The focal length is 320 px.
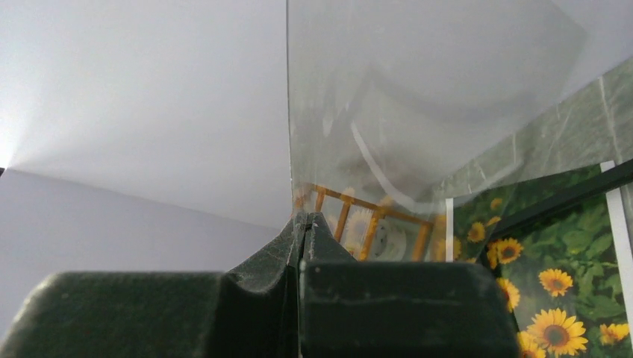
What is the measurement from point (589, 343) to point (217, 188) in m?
0.759

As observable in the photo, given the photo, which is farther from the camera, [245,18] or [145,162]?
[145,162]

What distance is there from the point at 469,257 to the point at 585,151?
0.262 metres

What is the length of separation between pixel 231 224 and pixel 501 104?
0.740 meters

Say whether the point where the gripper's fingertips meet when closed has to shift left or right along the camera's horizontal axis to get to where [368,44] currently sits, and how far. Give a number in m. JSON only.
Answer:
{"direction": "right", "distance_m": 0.074}

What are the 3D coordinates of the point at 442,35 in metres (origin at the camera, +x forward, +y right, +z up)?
(0.469, 0.175, 0.207)

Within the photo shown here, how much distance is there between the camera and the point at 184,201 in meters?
0.868

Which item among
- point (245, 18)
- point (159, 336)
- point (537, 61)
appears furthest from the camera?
point (537, 61)

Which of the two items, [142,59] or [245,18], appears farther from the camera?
[142,59]

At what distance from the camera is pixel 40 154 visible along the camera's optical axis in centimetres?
71.0

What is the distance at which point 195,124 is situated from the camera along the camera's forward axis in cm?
63.4

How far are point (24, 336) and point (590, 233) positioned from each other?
0.599m

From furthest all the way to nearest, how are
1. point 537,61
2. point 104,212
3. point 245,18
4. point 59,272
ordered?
point 104,212, point 59,272, point 537,61, point 245,18

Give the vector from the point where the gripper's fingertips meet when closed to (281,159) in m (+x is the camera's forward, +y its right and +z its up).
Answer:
(0.572, -0.086, 0.058)

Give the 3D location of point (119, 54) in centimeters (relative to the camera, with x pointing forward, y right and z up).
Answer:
(50.7, -32.1, 19.5)

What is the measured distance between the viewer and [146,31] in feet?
1.564

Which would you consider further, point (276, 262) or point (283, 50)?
point (283, 50)

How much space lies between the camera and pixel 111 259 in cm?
74.5

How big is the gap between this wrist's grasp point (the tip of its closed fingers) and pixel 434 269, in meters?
0.117

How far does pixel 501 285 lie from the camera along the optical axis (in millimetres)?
550

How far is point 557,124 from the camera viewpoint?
1.804 feet

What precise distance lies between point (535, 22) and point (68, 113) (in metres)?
0.811

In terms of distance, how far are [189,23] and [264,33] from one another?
0.108 meters

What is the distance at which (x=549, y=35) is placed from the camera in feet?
1.557

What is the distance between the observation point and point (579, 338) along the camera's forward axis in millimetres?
434

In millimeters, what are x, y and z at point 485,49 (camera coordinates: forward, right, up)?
(490, 249, 195)

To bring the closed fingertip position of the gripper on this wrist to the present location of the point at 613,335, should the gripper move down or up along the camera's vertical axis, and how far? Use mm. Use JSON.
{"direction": "down", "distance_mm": 181}
